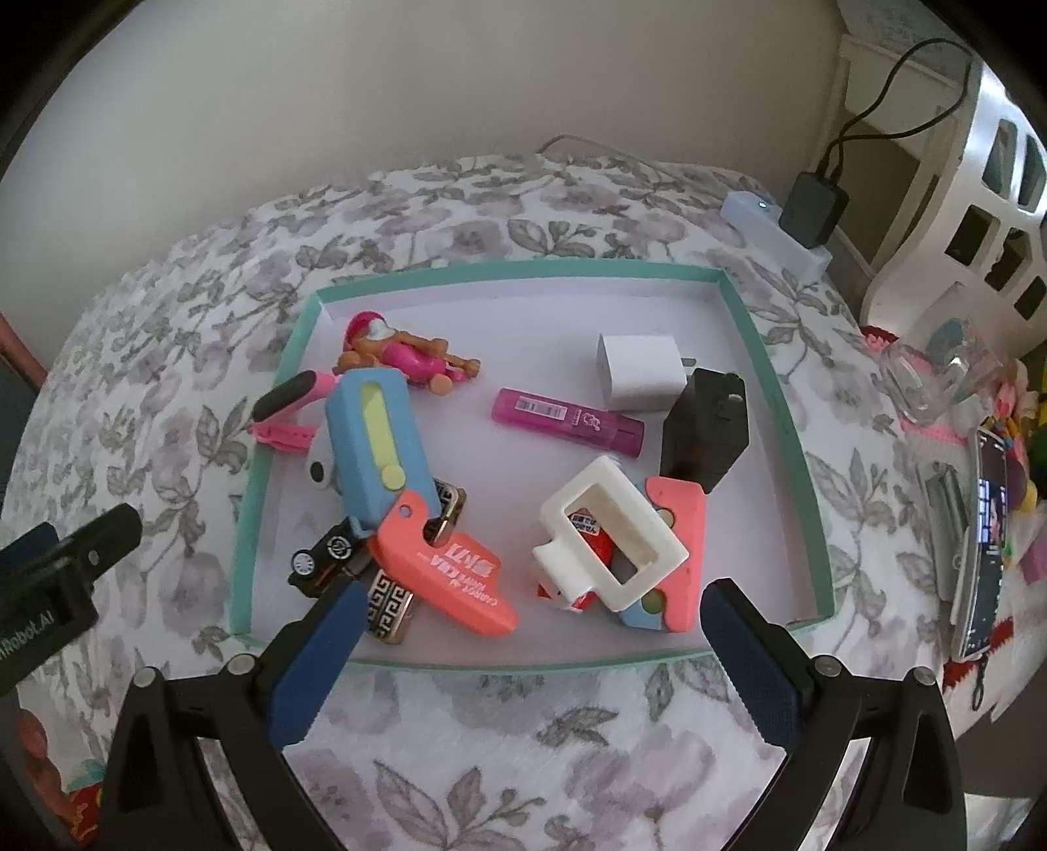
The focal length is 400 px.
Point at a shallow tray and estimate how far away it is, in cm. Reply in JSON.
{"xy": [261, 458], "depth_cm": 18.7}
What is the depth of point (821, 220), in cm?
22.5
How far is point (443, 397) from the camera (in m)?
0.22
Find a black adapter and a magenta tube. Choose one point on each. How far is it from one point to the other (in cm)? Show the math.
Black adapter: at (811, 205), depth ≈ 22.4 cm
Magenta tube: at (563, 419), depth ≈ 20.3 cm
Offset across the image ≈ 29.1 cm
Depth offset = 22.4 − 20.3 = 2.1 cm
Distance = √(offset across the image² + depth offset²) = √(29.1² + 2.1²) = 29.2 cm
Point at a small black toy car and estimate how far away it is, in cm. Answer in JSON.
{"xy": [327, 557], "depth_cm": 15.9}
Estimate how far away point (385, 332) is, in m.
0.20
